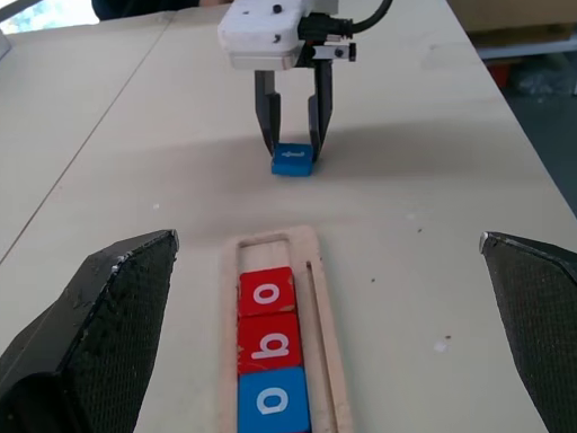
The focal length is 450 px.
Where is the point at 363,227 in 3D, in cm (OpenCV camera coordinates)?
(4.6, 0.7, 27.4)

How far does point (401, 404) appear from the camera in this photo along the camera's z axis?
7.54 inches

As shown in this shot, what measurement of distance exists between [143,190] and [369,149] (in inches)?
6.75

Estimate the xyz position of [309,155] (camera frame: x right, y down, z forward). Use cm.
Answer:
(1.5, -4.4, 31.9)

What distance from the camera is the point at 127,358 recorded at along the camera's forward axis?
0.241 ft

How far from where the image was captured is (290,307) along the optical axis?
0.745ft

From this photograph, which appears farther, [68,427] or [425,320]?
[425,320]

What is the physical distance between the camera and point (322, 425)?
0.606 ft

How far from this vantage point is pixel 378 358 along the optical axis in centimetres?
20.9

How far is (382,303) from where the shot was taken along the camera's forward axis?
0.231 meters

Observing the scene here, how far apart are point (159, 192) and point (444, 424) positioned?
23.9 cm

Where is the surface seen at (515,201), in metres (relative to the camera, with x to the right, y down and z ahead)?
(0.142, -0.009, 0.275)

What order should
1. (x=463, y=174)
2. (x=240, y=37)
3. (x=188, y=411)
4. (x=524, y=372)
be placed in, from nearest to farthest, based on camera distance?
(x=524, y=372), (x=188, y=411), (x=240, y=37), (x=463, y=174)

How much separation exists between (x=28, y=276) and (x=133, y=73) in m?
0.300

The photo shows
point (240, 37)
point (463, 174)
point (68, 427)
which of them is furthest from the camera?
point (463, 174)

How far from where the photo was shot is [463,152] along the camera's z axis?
12.48 inches

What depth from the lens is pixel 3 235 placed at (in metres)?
0.312

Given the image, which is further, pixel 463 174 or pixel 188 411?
pixel 463 174

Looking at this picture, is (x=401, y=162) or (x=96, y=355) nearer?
(x=96, y=355)

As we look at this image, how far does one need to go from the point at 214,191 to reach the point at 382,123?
14.5 cm

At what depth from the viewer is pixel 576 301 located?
0.229 ft
